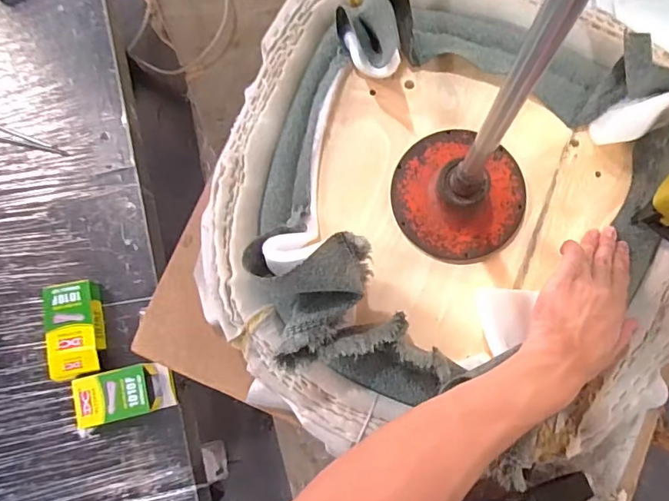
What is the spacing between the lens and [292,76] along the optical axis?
590 mm

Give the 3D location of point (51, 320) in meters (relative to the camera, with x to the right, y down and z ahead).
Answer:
(-0.440, 0.110, 0.814)

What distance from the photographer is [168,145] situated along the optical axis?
173.5 centimetres

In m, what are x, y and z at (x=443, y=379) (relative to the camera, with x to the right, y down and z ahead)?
(0.101, 0.119, 0.452)

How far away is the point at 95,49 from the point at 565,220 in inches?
33.71

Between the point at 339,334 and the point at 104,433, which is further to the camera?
the point at 104,433

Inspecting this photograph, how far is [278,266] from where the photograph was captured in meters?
0.49

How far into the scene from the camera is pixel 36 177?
89.6cm

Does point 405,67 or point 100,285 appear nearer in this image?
point 405,67

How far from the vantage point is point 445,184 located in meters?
0.51

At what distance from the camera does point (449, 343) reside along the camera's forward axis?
20.44 inches

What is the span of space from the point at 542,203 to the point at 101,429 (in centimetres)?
74.2

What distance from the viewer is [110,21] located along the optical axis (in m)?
0.96

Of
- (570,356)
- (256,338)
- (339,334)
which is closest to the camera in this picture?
(570,356)

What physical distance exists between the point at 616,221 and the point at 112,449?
798 millimetres

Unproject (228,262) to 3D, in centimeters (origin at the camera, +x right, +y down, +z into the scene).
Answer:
(-11.4, 1.4, 55.6)

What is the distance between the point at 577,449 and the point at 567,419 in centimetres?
3.1

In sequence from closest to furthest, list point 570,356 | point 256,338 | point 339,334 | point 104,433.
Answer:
1. point 570,356
2. point 339,334
3. point 256,338
4. point 104,433

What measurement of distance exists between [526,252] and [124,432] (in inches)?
26.64

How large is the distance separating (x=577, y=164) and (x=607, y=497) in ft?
1.21

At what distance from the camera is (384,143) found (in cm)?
56.9

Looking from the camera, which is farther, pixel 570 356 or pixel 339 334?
pixel 339 334

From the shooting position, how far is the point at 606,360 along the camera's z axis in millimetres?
449
